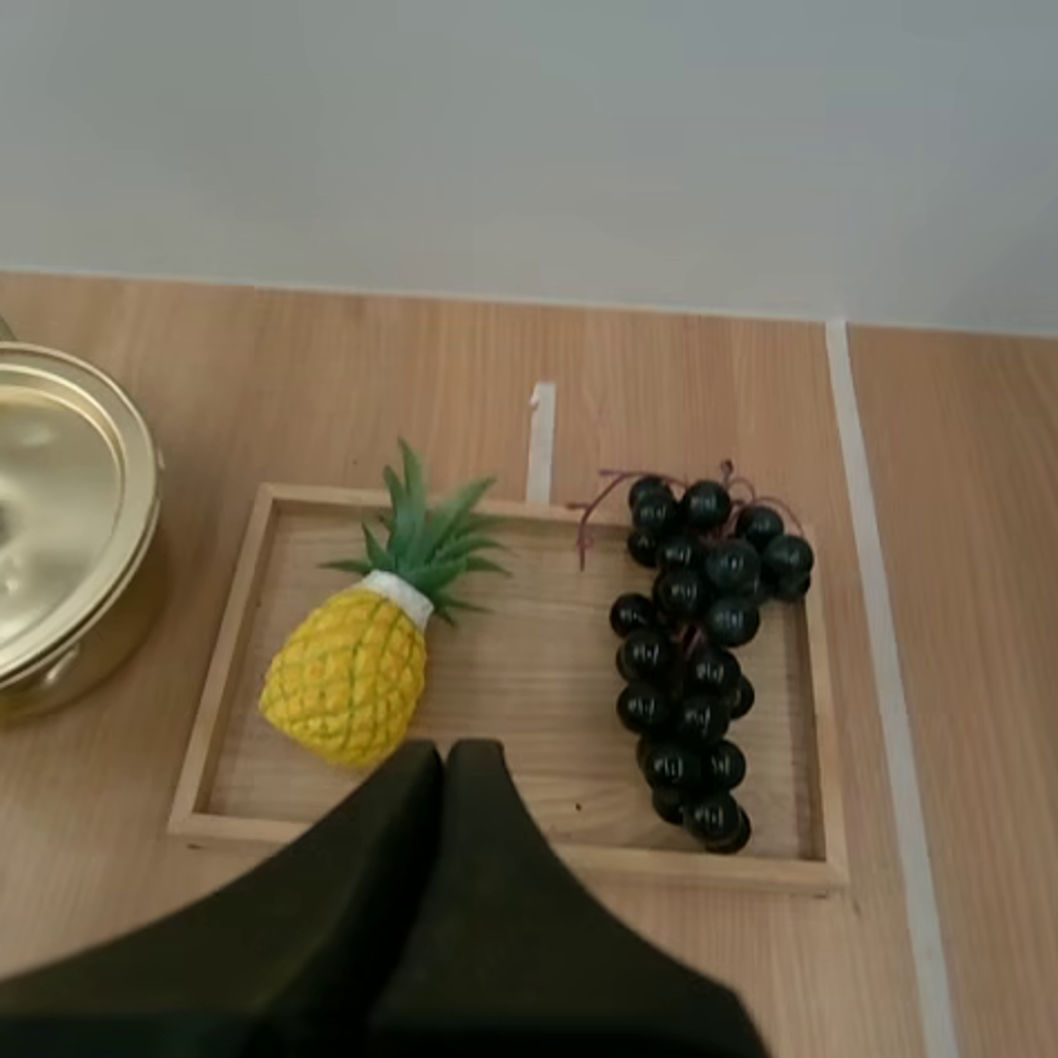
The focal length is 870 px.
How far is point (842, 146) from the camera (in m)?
0.401
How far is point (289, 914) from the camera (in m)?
0.067
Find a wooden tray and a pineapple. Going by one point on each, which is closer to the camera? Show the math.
Wooden tray: pixel (527, 679), depth ≈ 37.9 cm
Pineapple: pixel (344, 686), depth ≈ 31.5 cm
Compare the depths: 31.5 < 37.9
Answer: pineapple
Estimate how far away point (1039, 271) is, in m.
0.460
